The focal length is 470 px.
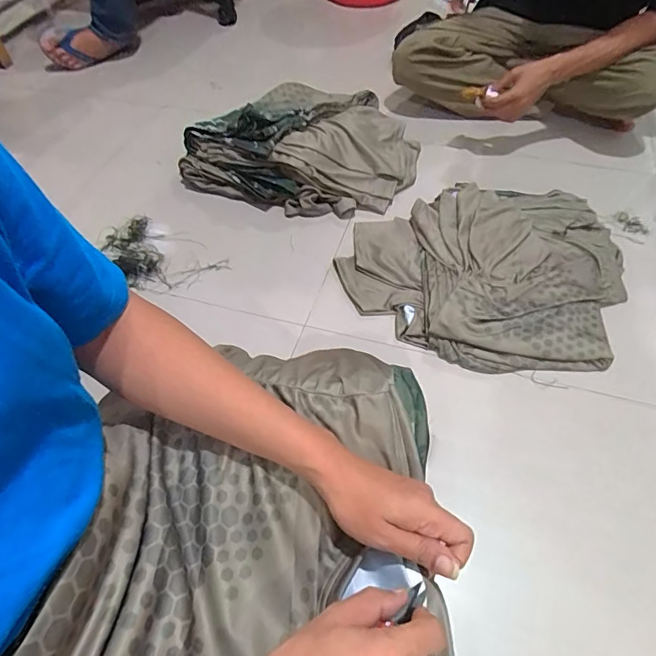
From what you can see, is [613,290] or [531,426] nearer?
[531,426]

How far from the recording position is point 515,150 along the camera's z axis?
1058mm

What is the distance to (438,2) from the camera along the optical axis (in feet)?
5.021

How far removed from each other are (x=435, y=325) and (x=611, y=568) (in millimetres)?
370

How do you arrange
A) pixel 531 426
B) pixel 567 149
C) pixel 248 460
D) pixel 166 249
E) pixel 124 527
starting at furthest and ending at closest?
pixel 567 149
pixel 166 249
pixel 531 426
pixel 248 460
pixel 124 527

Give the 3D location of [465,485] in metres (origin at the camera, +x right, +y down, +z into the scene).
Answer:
(0.184, 0.210, 0.621)

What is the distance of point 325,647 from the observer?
11.99 inches

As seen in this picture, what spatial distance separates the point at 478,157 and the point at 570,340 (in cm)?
53.8

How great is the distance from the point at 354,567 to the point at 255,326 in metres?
0.454

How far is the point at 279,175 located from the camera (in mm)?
911

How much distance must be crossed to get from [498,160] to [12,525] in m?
1.080

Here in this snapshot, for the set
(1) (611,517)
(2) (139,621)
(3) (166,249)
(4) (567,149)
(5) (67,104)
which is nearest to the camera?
(2) (139,621)

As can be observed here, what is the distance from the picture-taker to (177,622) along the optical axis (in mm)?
372

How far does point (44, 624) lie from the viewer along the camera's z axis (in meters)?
0.301

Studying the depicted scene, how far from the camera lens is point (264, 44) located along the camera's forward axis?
5.011 feet

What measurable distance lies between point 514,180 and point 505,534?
2.567 feet

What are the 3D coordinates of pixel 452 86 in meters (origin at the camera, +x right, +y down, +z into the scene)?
(0.284, -0.551, 1.059)

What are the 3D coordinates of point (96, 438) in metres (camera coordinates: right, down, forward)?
(-0.196, 0.093, 0.394)

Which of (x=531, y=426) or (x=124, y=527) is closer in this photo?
(x=124, y=527)

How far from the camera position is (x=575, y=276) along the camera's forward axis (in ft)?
2.527

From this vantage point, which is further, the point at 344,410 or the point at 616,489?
the point at 616,489

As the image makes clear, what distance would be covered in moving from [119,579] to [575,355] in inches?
25.58

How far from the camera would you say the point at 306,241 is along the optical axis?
2.941ft
